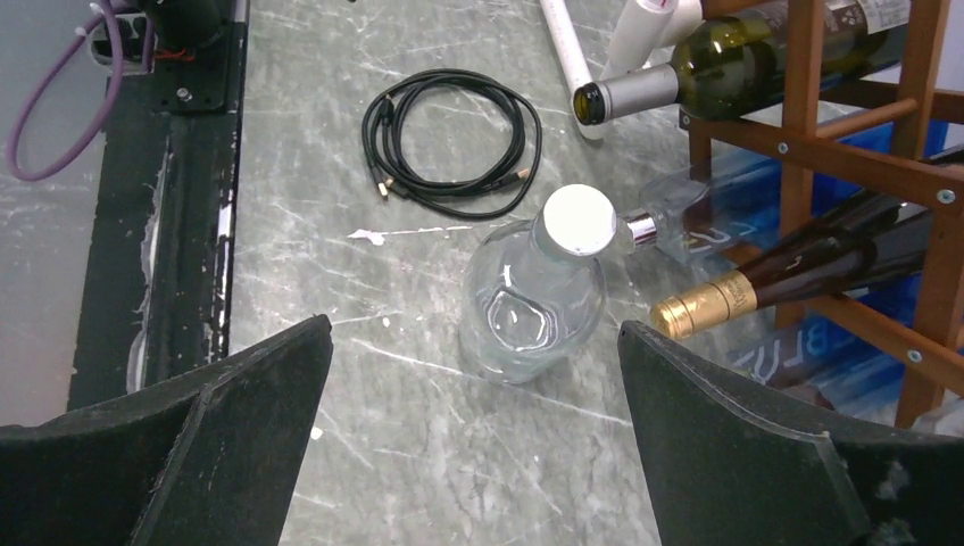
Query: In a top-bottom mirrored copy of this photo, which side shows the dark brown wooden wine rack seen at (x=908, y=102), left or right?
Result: right
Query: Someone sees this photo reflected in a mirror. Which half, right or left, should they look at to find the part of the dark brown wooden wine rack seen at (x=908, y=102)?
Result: left
